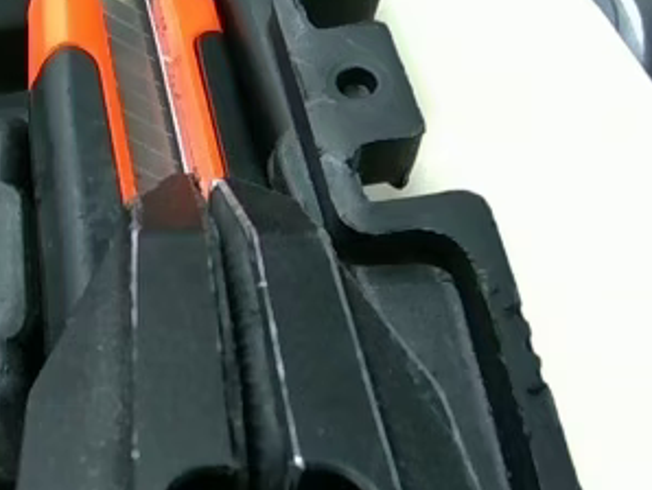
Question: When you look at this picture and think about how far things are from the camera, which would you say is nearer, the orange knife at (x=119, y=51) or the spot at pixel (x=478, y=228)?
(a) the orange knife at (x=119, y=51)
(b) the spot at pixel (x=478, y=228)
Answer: b

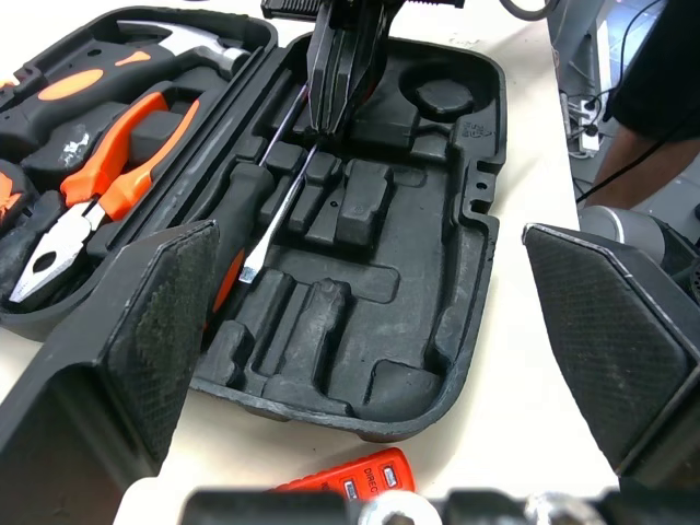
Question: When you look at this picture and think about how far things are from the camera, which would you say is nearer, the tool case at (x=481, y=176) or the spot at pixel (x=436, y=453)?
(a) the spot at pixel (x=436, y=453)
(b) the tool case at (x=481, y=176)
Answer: a

